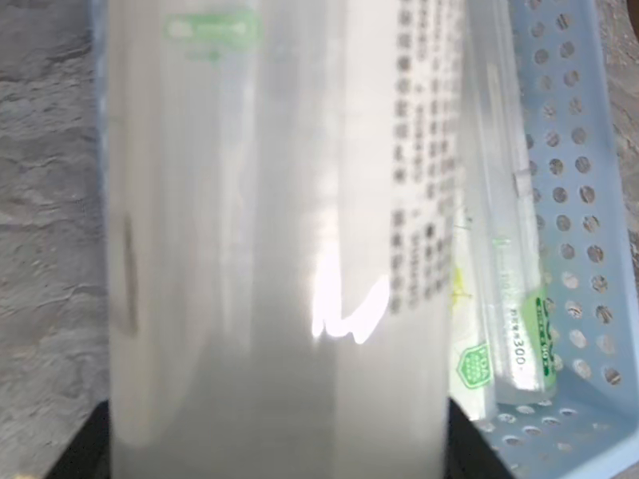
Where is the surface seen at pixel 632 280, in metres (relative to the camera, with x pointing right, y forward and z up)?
(0.154, 0.289, -0.015)

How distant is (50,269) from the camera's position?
21.7 centimetres

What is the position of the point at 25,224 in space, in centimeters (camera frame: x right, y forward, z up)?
(-12.0, 21.1, 0.6)

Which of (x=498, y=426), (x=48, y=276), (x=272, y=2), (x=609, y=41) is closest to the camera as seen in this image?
(x=272, y=2)

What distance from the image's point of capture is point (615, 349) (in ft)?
0.979

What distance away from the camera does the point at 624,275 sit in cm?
28.8

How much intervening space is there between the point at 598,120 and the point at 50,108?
0.875 ft

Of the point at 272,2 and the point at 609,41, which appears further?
the point at 609,41

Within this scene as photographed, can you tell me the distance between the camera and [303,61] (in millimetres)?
57

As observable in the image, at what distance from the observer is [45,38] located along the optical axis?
208mm

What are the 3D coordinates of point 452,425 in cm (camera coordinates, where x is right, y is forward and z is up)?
(2.1, 9.5, -2.7)

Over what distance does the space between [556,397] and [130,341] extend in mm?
300

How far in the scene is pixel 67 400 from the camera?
0.739 ft

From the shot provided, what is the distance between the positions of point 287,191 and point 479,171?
9.63 inches

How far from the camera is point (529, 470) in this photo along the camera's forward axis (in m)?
0.277

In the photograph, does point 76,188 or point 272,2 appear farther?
point 76,188

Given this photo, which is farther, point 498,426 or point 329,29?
point 498,426

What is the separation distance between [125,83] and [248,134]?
0.057 feet

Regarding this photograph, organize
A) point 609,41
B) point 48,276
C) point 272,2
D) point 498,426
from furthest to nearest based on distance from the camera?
1. point 609,41
2. point 498,426
3. point 48,276
4. point 272,2

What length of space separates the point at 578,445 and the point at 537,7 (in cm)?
21.5

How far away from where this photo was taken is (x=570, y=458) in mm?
284

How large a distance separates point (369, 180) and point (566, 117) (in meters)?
0.271

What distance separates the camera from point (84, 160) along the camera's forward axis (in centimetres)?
22.0
